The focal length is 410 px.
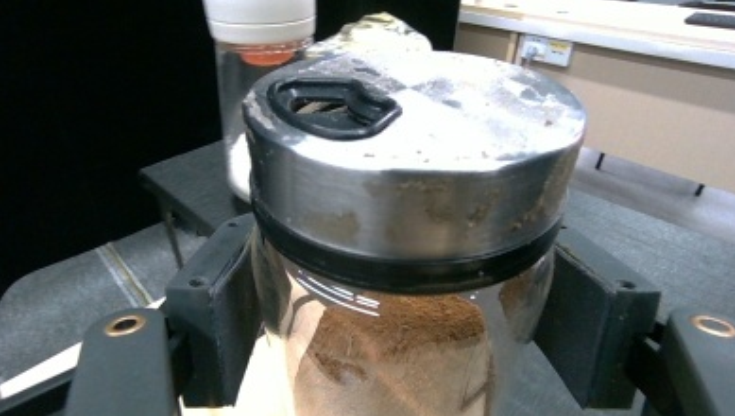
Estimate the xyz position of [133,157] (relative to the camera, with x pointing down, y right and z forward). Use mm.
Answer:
(-146, -683, 1172)

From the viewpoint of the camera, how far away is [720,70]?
1.199 meters

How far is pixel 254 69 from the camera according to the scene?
21.4 cm

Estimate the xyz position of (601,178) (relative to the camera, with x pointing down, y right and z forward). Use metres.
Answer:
(-0.142, 1.134, 2.020)

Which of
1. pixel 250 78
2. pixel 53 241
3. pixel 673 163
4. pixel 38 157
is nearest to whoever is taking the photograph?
pixel 250 78

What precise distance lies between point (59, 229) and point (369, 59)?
4.521 feet

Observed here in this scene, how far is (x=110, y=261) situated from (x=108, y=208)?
0.993 ft

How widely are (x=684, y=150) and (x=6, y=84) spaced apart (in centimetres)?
187.6

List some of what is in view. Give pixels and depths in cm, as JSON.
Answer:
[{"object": "spice jar", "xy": [409, 220], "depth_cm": 4.3}, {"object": "steel lid", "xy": [427, 127], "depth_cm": 4.6}]

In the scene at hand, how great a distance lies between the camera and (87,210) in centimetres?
116.1

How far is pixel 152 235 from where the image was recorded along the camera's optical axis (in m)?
1.526

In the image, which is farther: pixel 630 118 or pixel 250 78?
pixel 630 118

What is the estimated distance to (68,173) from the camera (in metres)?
1.070

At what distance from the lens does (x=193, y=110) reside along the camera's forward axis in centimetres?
122.8

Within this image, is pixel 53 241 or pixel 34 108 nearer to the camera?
pixel 34 108

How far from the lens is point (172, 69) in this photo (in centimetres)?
113.0

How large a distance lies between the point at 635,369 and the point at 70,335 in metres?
1.464

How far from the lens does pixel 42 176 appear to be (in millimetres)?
1031
